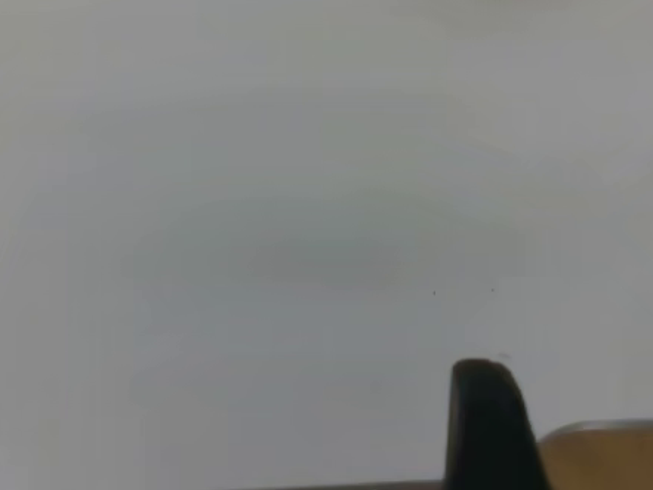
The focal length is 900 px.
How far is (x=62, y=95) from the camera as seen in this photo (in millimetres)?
545

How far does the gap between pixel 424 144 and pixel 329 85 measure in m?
0.069

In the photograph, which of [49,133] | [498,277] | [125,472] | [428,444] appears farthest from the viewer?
[49,133]

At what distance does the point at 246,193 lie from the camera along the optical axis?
518 mm

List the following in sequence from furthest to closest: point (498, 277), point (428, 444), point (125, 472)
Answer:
1. point (498, 277)
2. point (125, 472)
3. point (428, 444)

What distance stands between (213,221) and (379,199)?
9.5cm

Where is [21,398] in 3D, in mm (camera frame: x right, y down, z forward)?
(-157, 79, 475)

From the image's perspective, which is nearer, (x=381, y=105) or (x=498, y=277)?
(x=498, y=277)

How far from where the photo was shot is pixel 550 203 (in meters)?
0.513

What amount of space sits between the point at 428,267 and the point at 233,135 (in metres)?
0.140

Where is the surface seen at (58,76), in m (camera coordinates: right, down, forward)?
(-0.162, -0.103, 0.551)

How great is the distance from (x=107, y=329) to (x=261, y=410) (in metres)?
0.094

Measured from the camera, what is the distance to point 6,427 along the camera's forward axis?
1.541 ft

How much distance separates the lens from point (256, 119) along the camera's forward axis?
21.17 inches

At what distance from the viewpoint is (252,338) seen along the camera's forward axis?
48.5 cm

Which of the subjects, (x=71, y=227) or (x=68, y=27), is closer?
(x=71, y=227)

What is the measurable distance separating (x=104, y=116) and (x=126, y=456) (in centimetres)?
20.1

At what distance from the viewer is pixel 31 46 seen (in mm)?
559

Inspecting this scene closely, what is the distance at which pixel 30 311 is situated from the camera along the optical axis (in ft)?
1.618

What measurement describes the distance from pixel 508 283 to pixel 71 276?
23.9cm

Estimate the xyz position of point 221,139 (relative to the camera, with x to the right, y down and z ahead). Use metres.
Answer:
(-0.062, -0.062, 0.533)

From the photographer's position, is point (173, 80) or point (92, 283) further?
point (173, 80)

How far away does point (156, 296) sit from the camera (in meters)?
0.495
